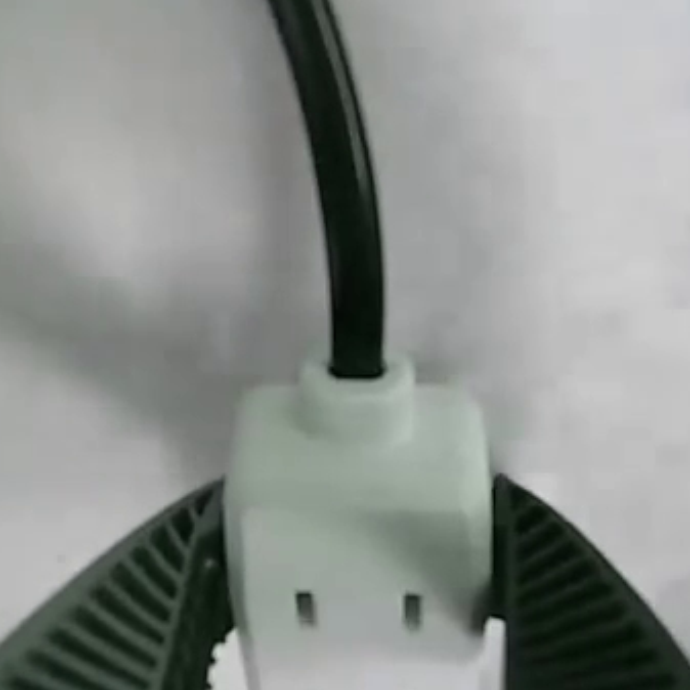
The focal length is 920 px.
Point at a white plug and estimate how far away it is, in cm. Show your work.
Pixel: (357, 494)
Endpoints: (228, 547), (490, 547)
Apparent size = 490 - 228 = 262 px
Actual size ~ 3.0 cm
Depth = focal length * actual size / apparent size = 920 * 3.0 / 262 = 10.5 cm
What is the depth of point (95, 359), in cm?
13.0
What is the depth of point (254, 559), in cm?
10.7
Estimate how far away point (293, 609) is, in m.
0.111
